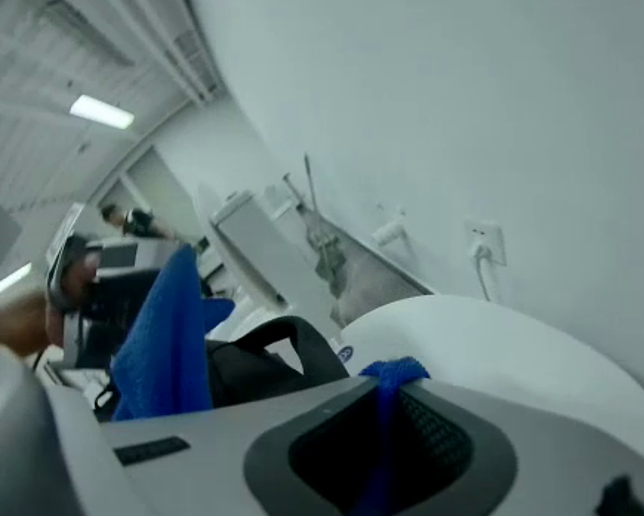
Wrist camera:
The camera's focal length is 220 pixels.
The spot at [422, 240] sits 61.3 centimetres from the camera.
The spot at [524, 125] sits 15.9 centimetres from the camera.
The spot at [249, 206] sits 58.9 centimetres from the camera.
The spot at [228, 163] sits 384.1 centimetres from the camera.
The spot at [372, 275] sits 133.7 centimetres from the camera.
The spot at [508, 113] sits 17.0 centimetres from the camera.
